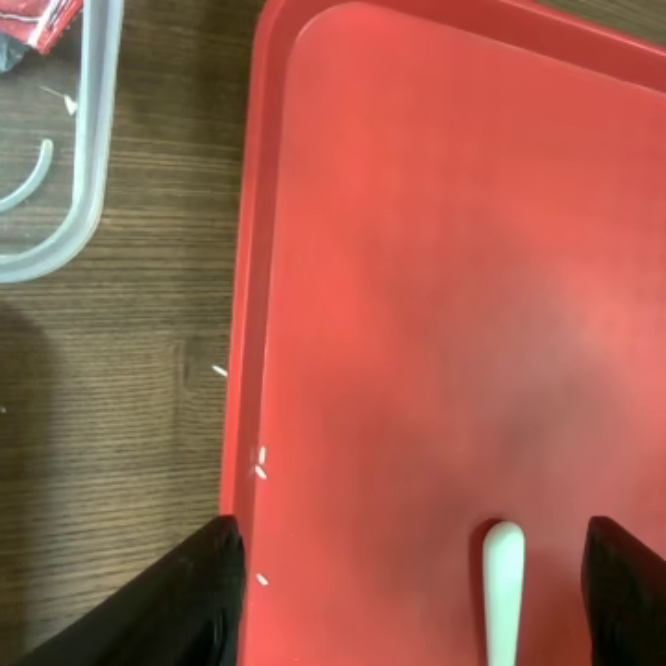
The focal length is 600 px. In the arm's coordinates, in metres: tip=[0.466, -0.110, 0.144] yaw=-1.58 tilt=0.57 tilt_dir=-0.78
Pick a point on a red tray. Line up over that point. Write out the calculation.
Red tray: at (518, 193)
Going straight down, the gripper lands at: (258, 399)
Offset right in the picture ≈ 0.117 m
Offset up in the picture ≈ 0.087 m
Picture right, in the arm's axes = (cos(yaw), sin(yaw)) = (cos(-1.58), sin(-1.58)) = (-0.009, -1.000)
Picture up, in the arm's axes = (-sin(yaw), cos(yaw)) = (1.000, -0.009)
Move = offset right × picture right + offset up × picture up = 0.117 × (-0.009, -1.000) + 0.087 × (1.000, -0.009) = (0.086, -0.118) m
New position = tip + move = (0.466, -0.110) + (0.086, -0.118) = (0.552, -0.228) m
Distance to move = √(0.086² + (-0.118)²) = 0.146 m
Lined up before moving (within 0.02 m)? 0.146 ≥ 0.02, so no
